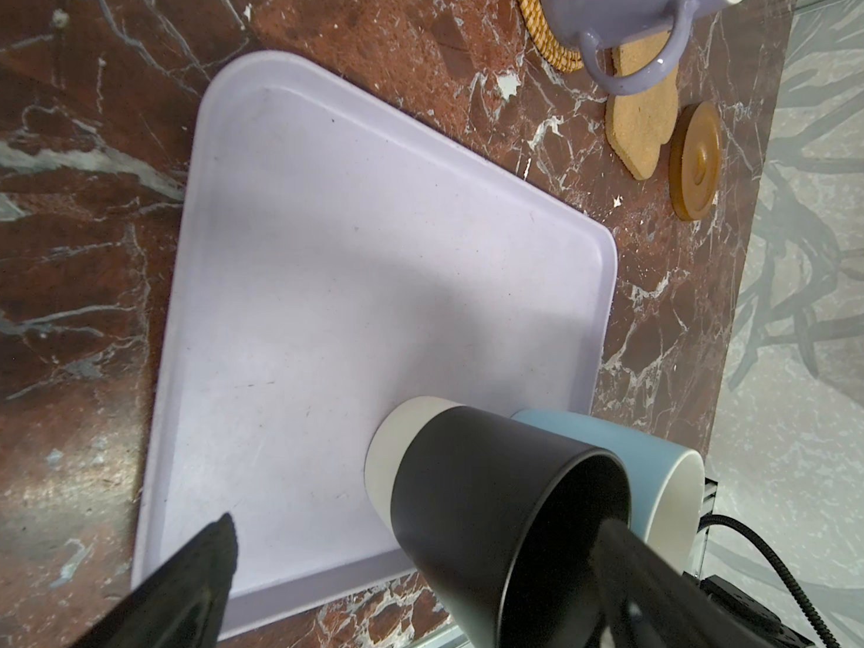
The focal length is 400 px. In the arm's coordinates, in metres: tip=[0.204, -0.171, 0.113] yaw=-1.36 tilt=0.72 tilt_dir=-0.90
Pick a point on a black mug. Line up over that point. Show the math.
Black mug: at (492, 496)
Going straight down, the gripper lands at: (264, 410)
Offset right in the image ≈ 0.061 m
Offset up in the image ≈ -0.024 m
Image right, in the arm's axes = (cos(yaw), sin(yaw)) = (cos(-1.36), sin(-1.36)) = (0.209, -0.978)
Image up, in the arm's axes = (-sin(yaw), cos(yaw)) = (0.978, 0.209)
Move = offset right × image right + offset up × image up = 0.061 × (0.209, -0.978) + (-0.024) × (0.978, 0.209) = (-0.011, -0.065) m
Goal = tip + move = (0.204, -0.171) + (-0.011, -0.065) = (0.193, -0.236) m
Length of the move = √((-0.011)² + (-0.065)²) = 0.066 m
Lined up to begin with (within 0.02 m)? 0.066 ≥ 0.02, so no
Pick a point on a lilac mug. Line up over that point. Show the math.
Lilac mug: at (606, 7)
Going straight down, the gripper lands at: (264, 410)
Offset right in the image ≈ 0.181 m
Offset up in the image ≈ 0.187 m
Image right, in the arm's axes = (cos(yaw), sin(yaw)) = (cos(-1.36), sin(-1.36)) = (0.209, -0.978)
Image up, in the arm's axes = (-sin(yaw), cos(yaw)) = (0.978, 0.209)
Move = offset right × image right + offset up × image up = 0.181 × (0.209, -0.978) + 0.187 × (0.978, 0.209) = (0.221, -0.138) m
Goal = tip + move = (0.204, -0.171) + (0.221, -0.138) = (0.425, -0.309) m
Length of the move = √(0.221² + (-0.138)²) = 0.261 m
Lined up to begin with (within 0.02 m)? 0.261 ≥ 0.02, so no
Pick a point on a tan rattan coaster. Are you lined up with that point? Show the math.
Tan rattan coaster: at (563, 56)
Going straight down, the gripper lands at: (264, 410)
Offset right in the image ≈ 0.204 m
Offset up in the image ≈ 0.182 m
Image right, in the arm's axes = (cos(yaw), sin(yaw)) = (cos(-1.36), sin(-1.36)) = (0.209, -0.978)
Image up, in the arm's axes = (-sin(yaw), cos(yaw)) = (0.978, 0.209)
Move = offset right × image right + offset up × image up = 0.204 × (0.209, -0.978) + 0.182 × (0.978, 0.209) = (0.221, -0.161) m
Goal = tip + move = (0.204, -0.171) + (0.221, -0.161) = (0.425, -0.332) m
Length of the move = √(0.221² + (-0.161)²) = 0.273 m
Lined up (within 0.02 m)? 0.273 ≥ 0.02, so no
